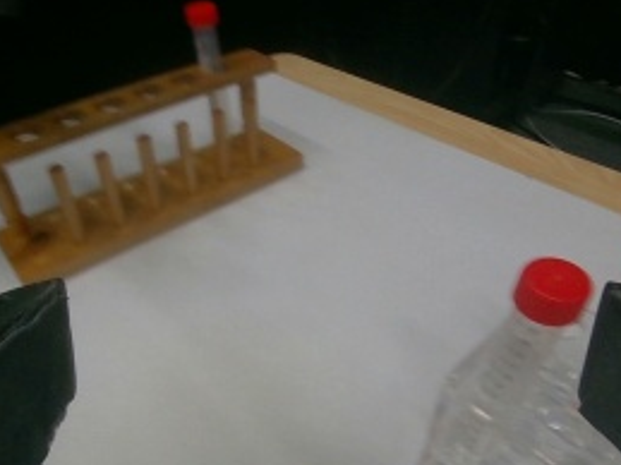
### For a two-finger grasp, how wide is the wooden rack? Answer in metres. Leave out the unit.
0.104

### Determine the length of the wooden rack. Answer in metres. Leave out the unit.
0.197

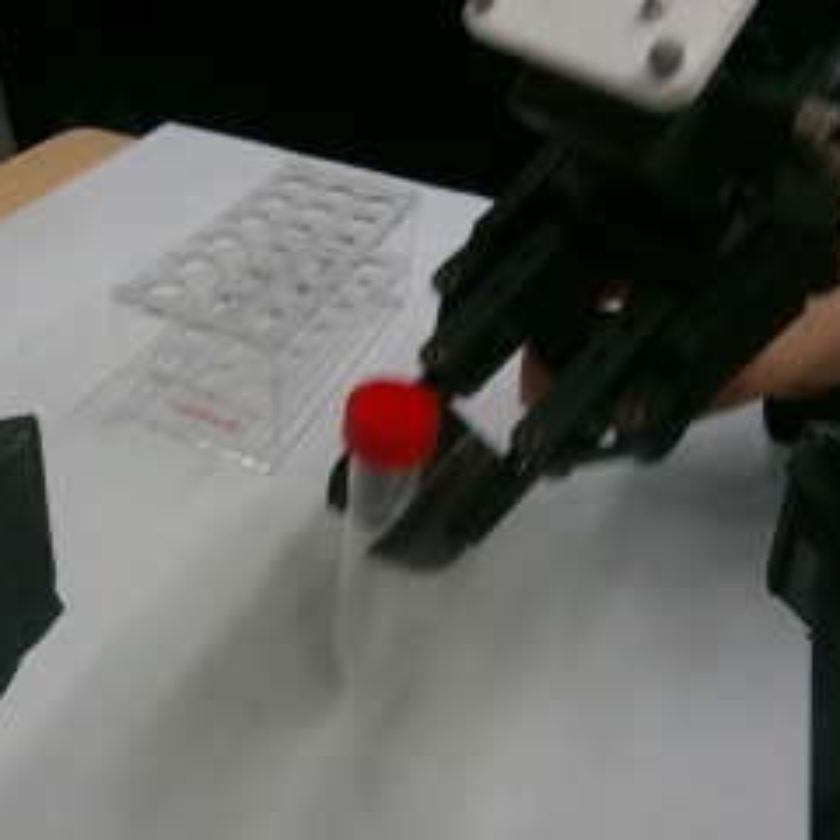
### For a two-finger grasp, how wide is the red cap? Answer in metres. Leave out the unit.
0.021

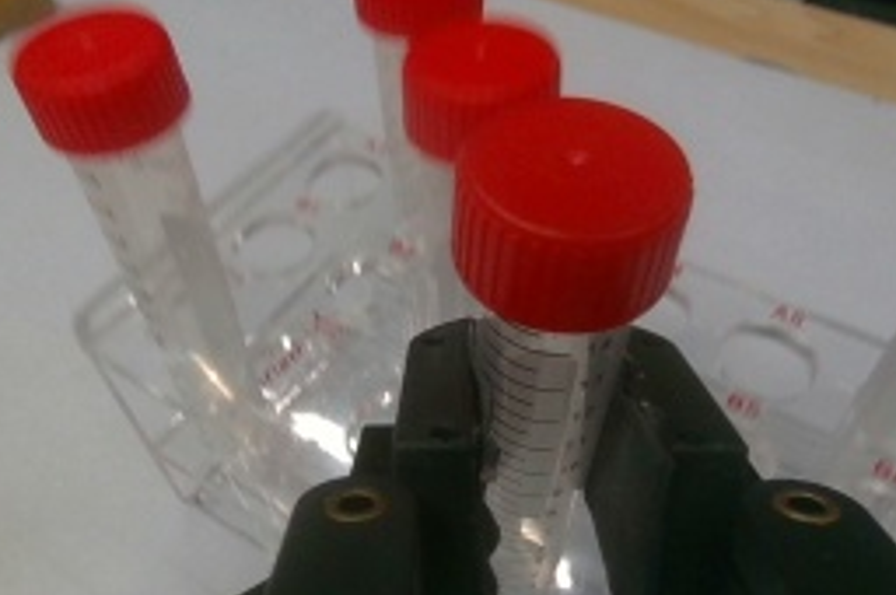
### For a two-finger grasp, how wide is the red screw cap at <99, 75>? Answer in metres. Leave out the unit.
0.020

